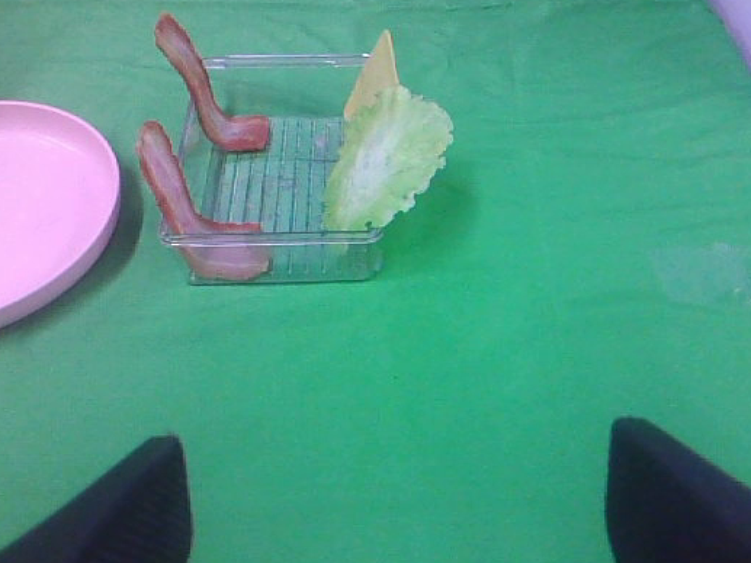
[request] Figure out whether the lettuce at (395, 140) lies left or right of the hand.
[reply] Should be right.
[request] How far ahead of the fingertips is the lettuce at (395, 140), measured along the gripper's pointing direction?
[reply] About 13.9 inches along the axis.
